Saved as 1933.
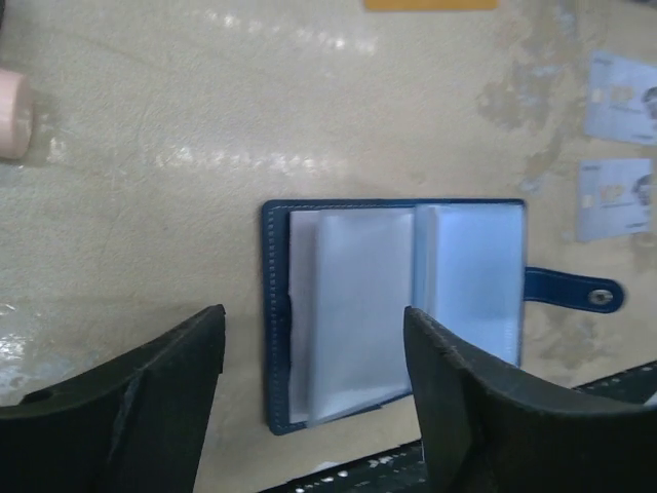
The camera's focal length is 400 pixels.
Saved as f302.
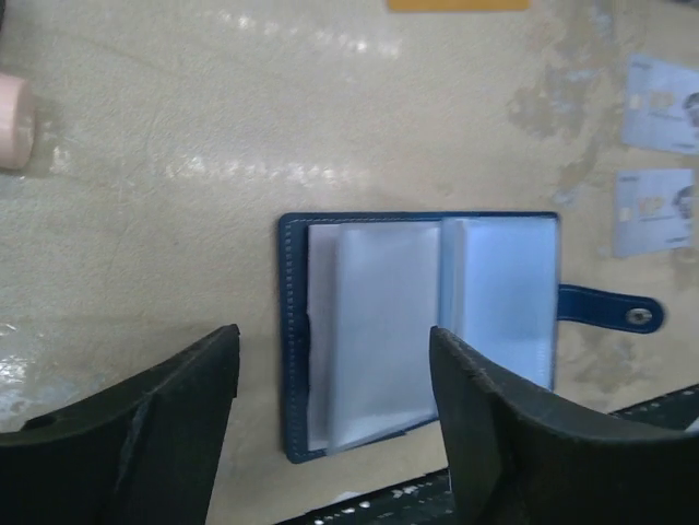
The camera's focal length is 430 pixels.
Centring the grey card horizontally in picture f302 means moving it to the left.
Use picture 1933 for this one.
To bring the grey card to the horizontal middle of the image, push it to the left.
